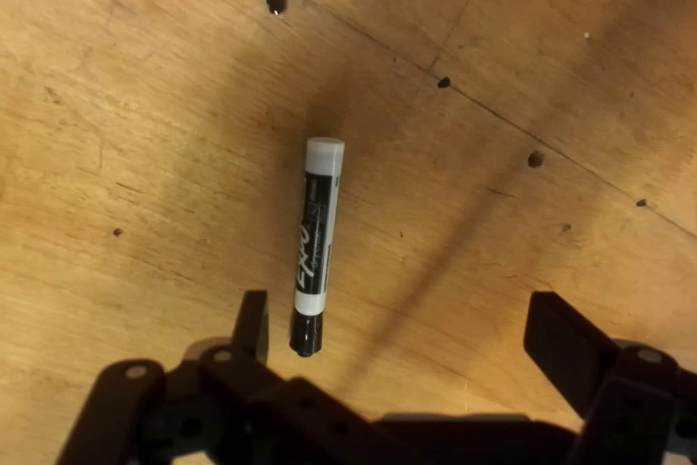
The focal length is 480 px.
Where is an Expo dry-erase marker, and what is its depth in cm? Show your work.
Position in the image: (318, 245)
Endpoints: (304, 357), (326, 137)
Apparent size = √((326 − 304)² + (357 − 137)²) = 221 px
Physical size ≈ 11.6 cm
Distance = focal length × physical size / apparent size = 480 × 11.6 / 221 = 25.2 cm
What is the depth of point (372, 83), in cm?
23.2
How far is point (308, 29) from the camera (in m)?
0.219
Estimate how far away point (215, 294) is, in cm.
25.7
